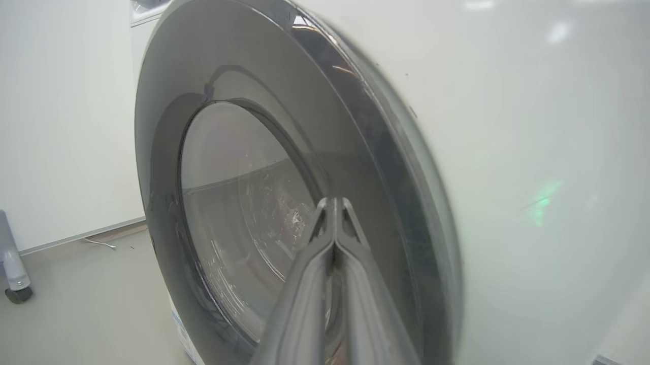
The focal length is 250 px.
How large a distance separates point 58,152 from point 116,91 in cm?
28.7

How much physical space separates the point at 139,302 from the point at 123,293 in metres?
0.082

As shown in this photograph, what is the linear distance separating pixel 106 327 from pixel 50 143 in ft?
2.142

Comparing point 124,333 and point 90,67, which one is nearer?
point 124,333

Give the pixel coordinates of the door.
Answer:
(244,203)

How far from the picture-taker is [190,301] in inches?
13.63

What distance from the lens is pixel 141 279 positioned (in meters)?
0.817

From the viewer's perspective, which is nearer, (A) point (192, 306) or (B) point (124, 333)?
(A) point (192, 306)

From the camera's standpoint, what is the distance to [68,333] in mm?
594

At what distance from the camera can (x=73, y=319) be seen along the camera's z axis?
25.11 inches

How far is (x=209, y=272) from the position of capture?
355 millimetres

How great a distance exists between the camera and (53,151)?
2.628 ft

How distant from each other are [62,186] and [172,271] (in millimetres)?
877

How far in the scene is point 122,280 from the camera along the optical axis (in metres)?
0.803

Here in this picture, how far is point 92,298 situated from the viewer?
713 millimetres

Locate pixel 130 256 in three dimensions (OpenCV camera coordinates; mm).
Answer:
(-742, 217, 930)

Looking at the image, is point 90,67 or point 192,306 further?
point 90,67

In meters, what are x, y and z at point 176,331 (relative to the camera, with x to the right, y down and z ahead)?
(-0.386, 0.345, 0.632)
